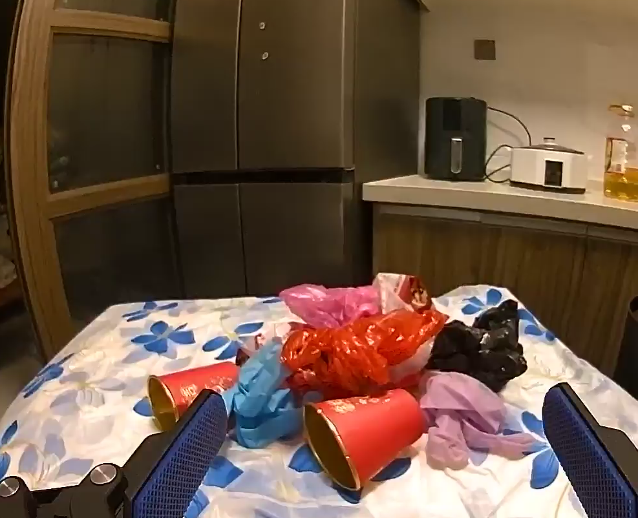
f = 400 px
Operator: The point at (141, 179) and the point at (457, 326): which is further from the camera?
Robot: point at (141, 179)
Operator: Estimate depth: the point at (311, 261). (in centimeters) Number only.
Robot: 113.2
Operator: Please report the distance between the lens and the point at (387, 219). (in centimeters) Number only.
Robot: 112.7
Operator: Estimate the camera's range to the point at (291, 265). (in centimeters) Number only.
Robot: 117.0
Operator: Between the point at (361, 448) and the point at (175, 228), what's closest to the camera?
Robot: point at (361, 448)
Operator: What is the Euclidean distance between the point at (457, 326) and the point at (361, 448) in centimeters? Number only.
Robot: 16.2
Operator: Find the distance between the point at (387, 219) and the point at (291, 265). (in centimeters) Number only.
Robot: 31.2
